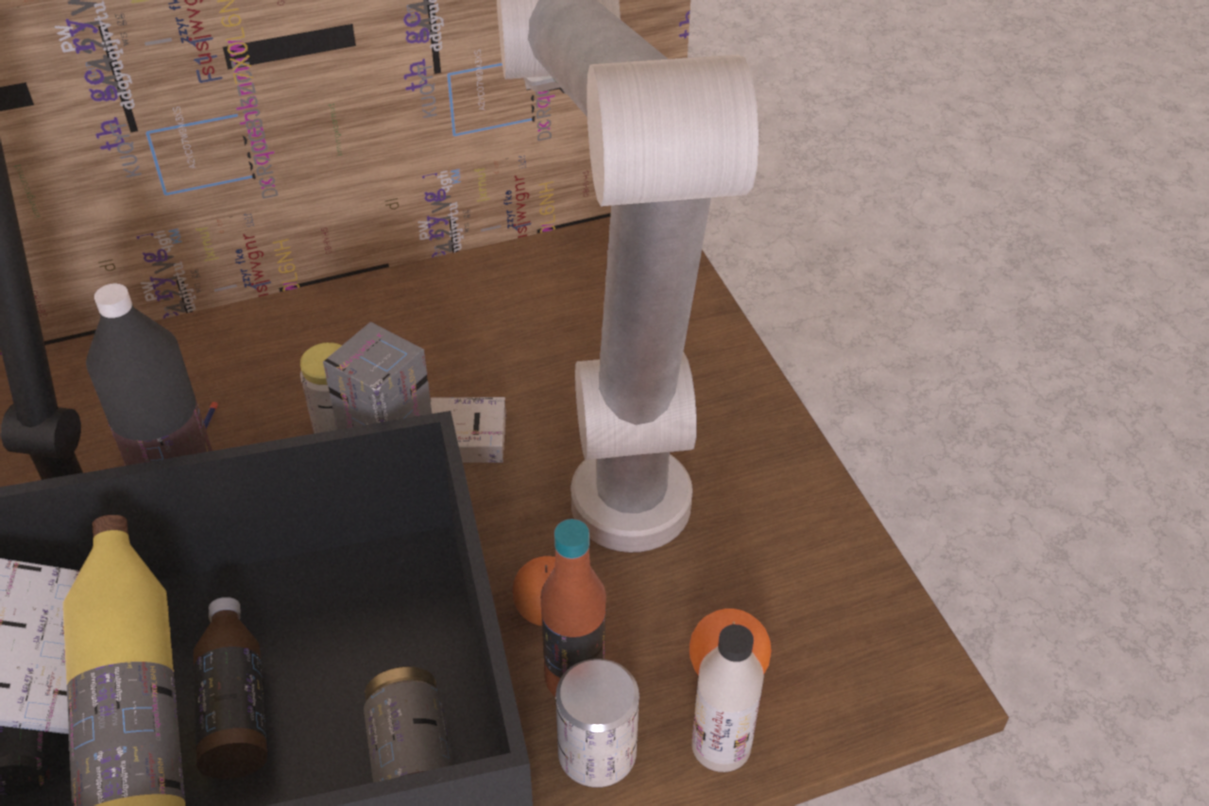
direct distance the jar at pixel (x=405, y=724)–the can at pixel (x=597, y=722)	17.7 centimetres
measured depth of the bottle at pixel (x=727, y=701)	113.3 centimetres
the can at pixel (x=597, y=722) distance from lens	113.5 centimetres
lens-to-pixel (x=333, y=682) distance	128.4 centimetres
